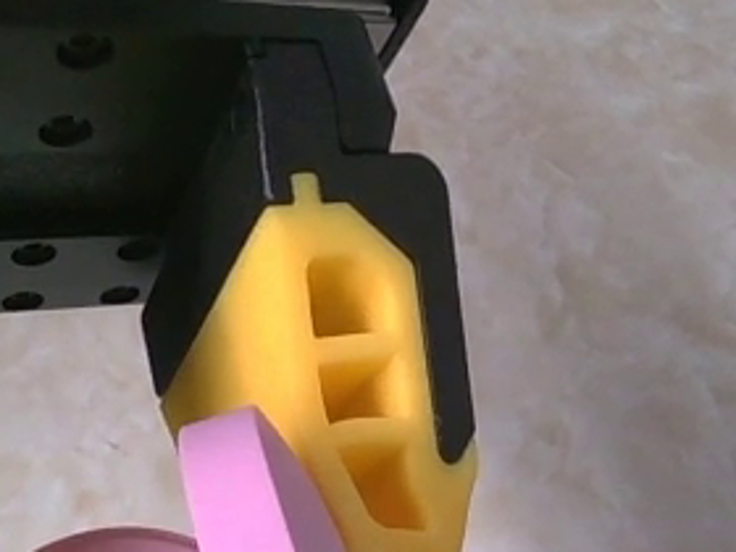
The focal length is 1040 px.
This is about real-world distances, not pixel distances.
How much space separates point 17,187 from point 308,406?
54 mm

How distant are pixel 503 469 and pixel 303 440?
334mm

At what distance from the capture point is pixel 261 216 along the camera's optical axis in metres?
0.125

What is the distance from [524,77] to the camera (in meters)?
0.612

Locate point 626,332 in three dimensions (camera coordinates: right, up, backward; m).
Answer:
(0.122, -0.027, -0.487)

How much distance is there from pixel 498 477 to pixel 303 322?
0.332 metres

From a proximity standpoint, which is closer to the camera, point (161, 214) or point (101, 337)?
point (161, 214)

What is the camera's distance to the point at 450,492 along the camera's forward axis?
0.418 ft

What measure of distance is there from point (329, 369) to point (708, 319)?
1.321ft

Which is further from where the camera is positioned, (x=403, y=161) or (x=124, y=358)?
(x=124, y=358)

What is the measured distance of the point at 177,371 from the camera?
0.503 ft

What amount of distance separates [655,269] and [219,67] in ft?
1.355

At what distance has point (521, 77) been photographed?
0.612 metres

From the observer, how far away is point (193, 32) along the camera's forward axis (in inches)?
4.92

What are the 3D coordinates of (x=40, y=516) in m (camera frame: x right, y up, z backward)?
(-0.140, -0.103, -0.433)

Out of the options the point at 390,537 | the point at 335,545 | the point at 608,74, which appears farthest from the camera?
the point at 608,74

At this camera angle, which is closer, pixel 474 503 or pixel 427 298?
pixel 427 298

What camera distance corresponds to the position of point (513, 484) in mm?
436

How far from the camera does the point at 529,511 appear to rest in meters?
0.427

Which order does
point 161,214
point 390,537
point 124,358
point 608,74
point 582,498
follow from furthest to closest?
1. point 608,74
2. point 124,358
3. point 582,498
4. point 161,214
5. point 390,537

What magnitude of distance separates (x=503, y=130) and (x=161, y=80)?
0.466 meters

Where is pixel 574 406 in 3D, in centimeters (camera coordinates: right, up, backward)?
(9.2, -5.9, -46.0)

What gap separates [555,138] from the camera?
577 mm
